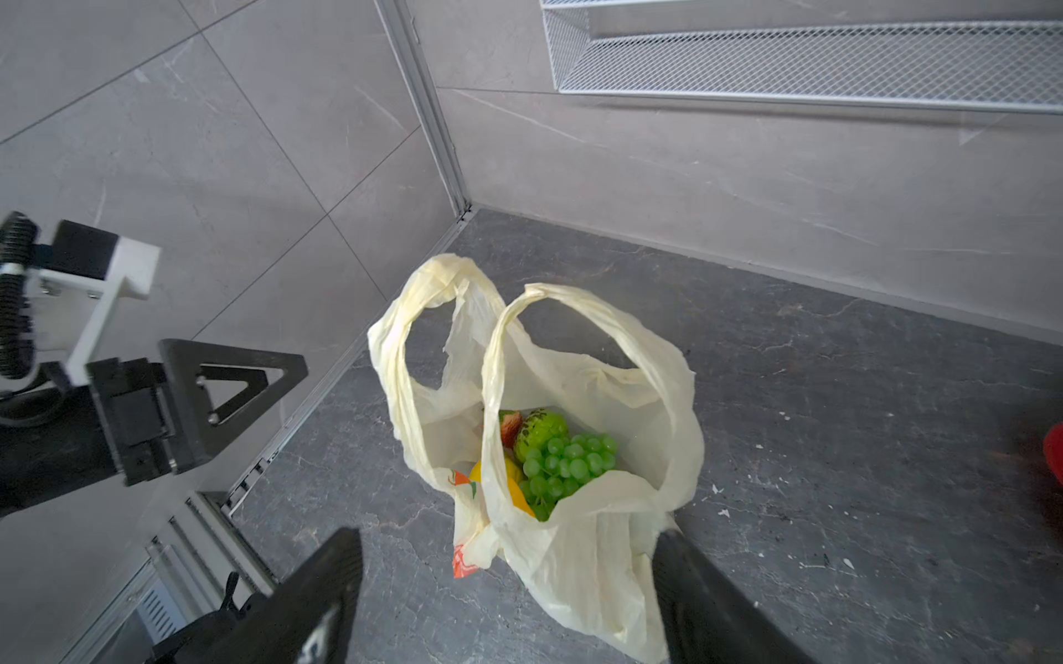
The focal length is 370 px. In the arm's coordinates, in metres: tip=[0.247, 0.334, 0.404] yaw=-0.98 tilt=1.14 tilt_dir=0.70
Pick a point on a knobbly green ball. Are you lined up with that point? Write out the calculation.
Knobbly green ball: pixel (540, 428)
Going straight down, the gripper lands at: (586, 618)
Gap right in the image ≈ -0.029 m
Gap up in the image ≈ 0.175 m
Image right, in the arm's axes = (cos(yaw), sin(yaw)) = (cos(-0.98), sin(-0.98)) = (0.557, -0.830)
Image up, in the arm's axes = (-sin(yaw), cos(yaw)) = (0.830, 0.557)
Move = gap right × image right + gap up × image up = -0.029 × (0.557, -0.830) + 0.175 × (0.830, 0.557) = (0.129, 0.122) m
Target = tip + move = (0.247, 0.334) + (0.129, 0.122) = (0.376, 0.456) m
Length of the move = √(0.129² + 0.122²) = 0.178 m
Lined up (within 0.02 m)? 0.178 ≥ 0.02, so no
